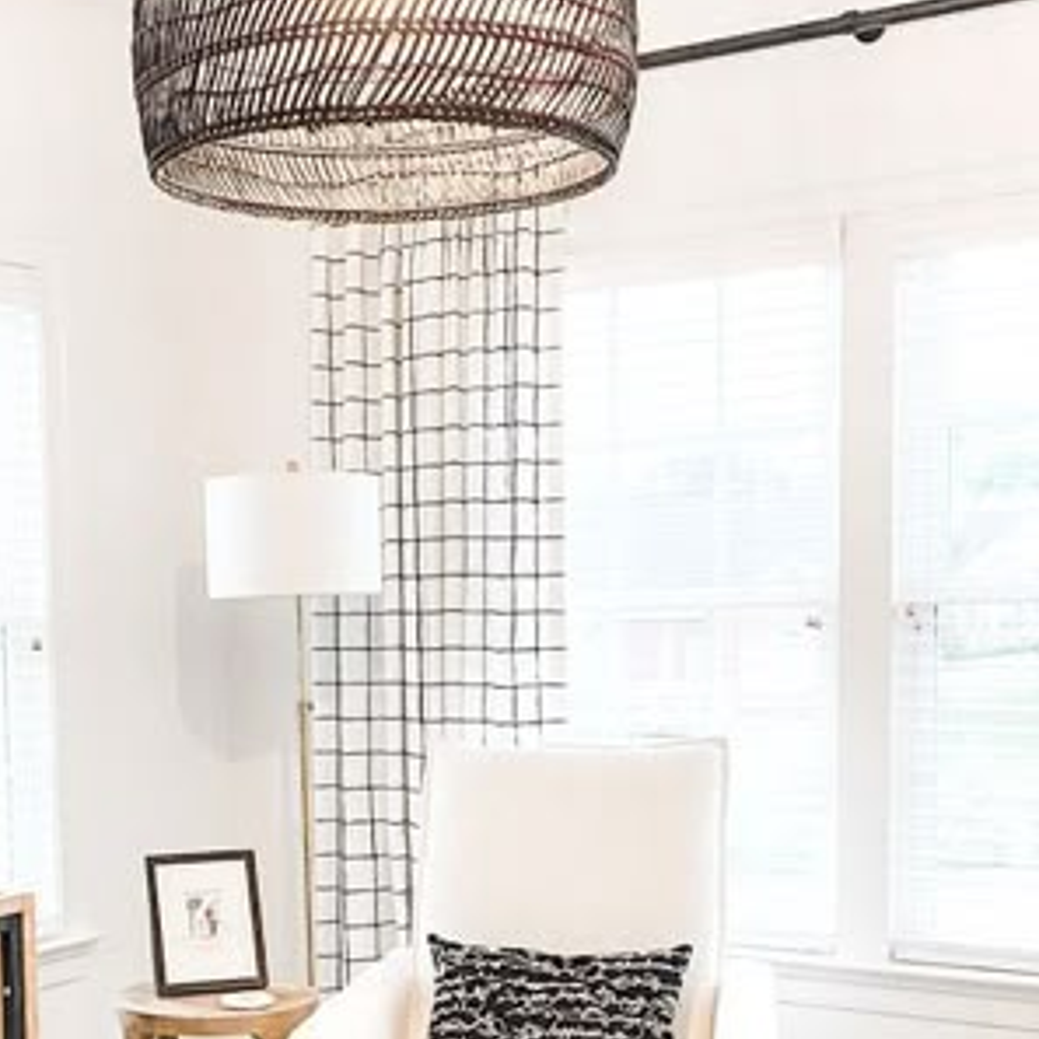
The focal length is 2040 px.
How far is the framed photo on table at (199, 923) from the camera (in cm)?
380.7
